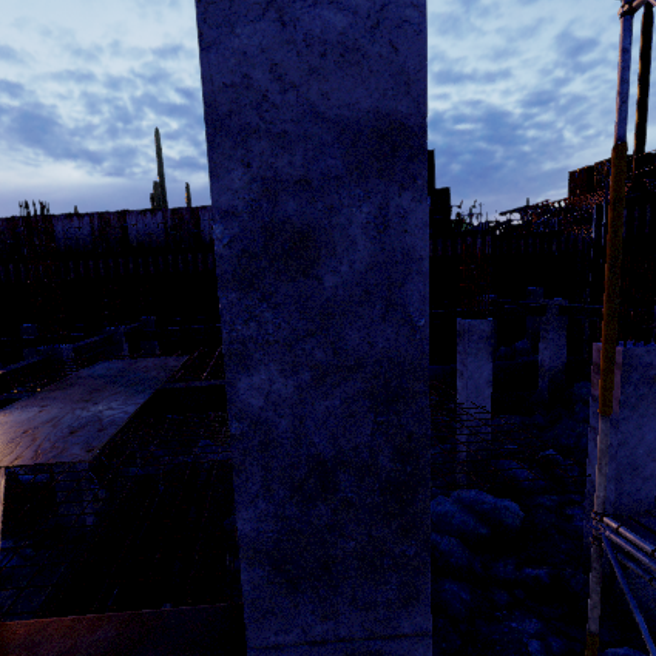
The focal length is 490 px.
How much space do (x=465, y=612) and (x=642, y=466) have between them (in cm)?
329

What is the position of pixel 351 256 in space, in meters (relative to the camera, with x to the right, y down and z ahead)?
(0.06, -0.19, 1.44)

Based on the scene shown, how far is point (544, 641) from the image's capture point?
6718mm

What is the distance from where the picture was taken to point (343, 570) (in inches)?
59.8

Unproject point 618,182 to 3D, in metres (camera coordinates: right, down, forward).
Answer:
(2.10, -1.04, 3.97)

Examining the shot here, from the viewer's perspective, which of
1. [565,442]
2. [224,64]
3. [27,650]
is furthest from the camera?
[565,442]

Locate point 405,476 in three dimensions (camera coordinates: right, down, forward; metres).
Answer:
(0.23, 0.46, 1.52)

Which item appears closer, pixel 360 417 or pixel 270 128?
pixel 270 128

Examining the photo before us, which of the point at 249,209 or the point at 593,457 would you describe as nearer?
the point at 249,209

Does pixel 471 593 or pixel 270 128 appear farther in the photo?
pixel 471 593

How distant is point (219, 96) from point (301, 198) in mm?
339

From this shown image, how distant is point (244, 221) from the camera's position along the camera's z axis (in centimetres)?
138

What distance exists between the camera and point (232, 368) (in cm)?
141

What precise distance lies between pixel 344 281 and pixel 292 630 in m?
1.12

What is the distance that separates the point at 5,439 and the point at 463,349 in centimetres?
1022

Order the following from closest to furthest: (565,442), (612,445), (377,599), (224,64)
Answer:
(224,64)
(377,599)
(612,445)
(565,442)

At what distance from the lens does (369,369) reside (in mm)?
1473

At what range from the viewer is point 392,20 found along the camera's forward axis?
1399 mm

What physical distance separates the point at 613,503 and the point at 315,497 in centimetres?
743

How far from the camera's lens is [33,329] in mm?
19860

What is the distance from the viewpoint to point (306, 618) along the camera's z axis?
4.97ft

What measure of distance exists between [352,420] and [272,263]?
0.52 m

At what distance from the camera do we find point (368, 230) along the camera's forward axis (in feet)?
4.71
